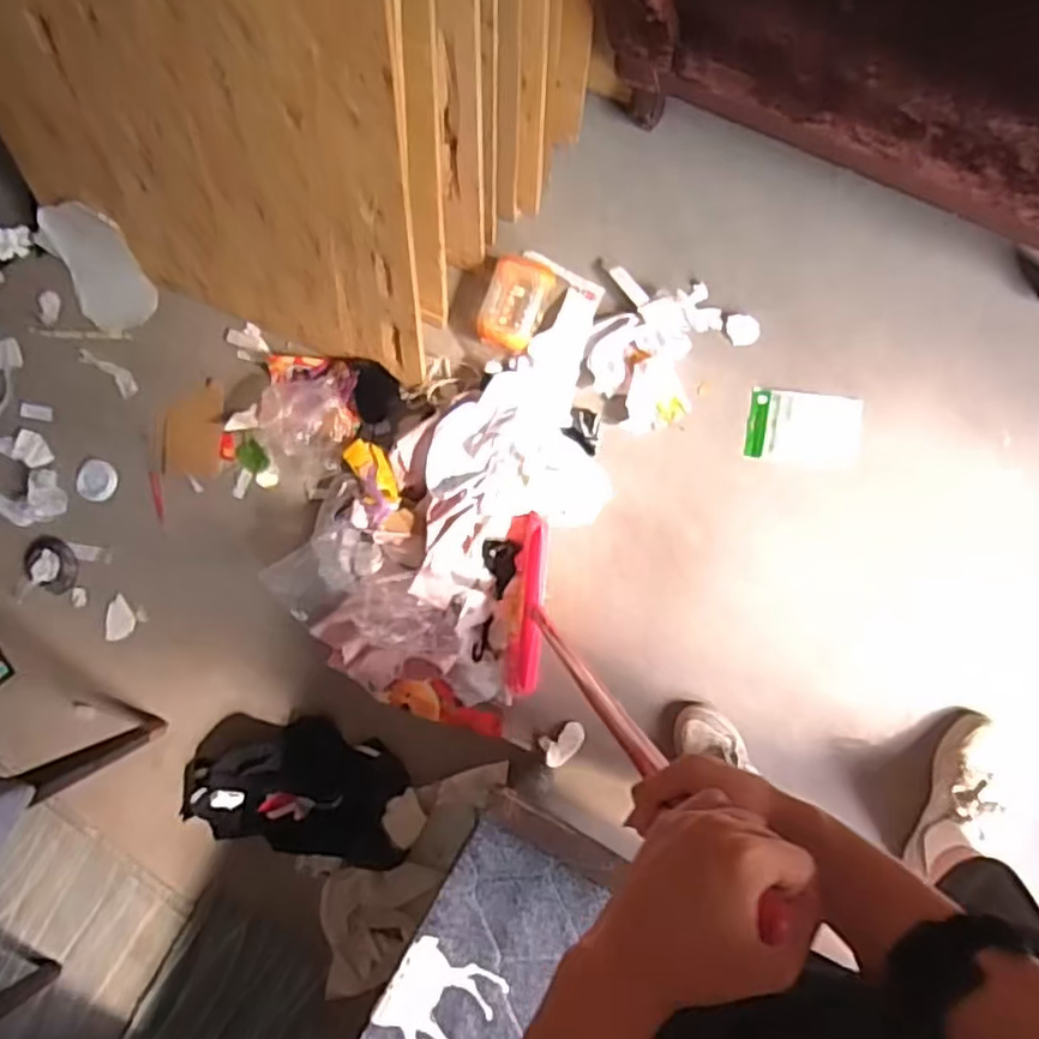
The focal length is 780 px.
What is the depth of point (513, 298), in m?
1.362
